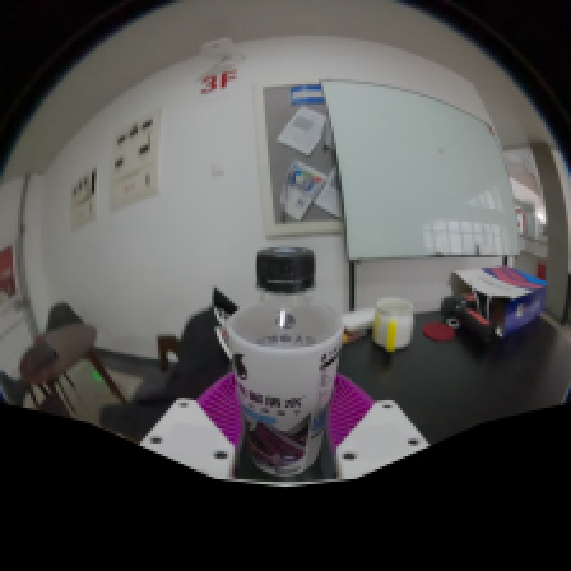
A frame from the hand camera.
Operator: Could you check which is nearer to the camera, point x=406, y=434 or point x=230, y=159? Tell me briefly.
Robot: Between point x=406, y=434 and point x=230, y=159, the lens is nearest to point x=406, y=434.
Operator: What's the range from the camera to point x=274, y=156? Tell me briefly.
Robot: Looking through the camera, point x=274, y=156 is about 1114 mm away.
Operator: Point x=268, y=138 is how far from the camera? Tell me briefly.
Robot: Point x=268, y=138 appears at a camera distance of 1084 mm.
